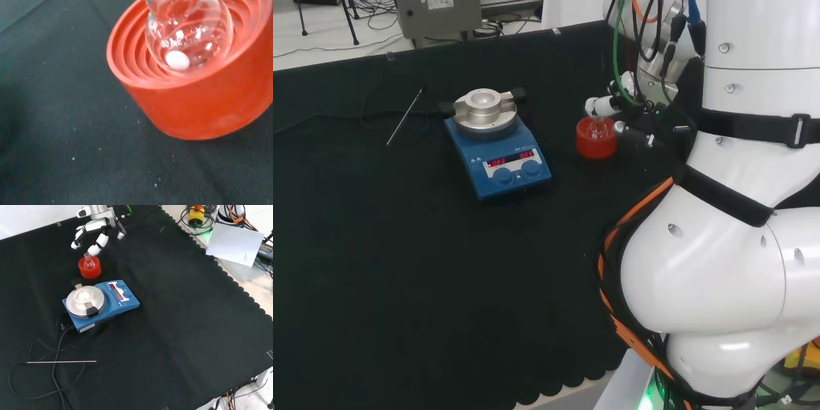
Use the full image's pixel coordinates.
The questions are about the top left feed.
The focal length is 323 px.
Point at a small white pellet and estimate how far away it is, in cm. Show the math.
Position in the image: (176, 59)
Edge pixels: (177, 50), (177, 70)
Span in pixels = 70 - 50 = 20 px
Actual span: about 1.0 cm
Distance = focal length * actual span / span in pixels = 323 * 1.0 / 20 = 16.1 cm
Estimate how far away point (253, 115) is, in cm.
18.0
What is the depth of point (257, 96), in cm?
17.2
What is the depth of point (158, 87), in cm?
15.6
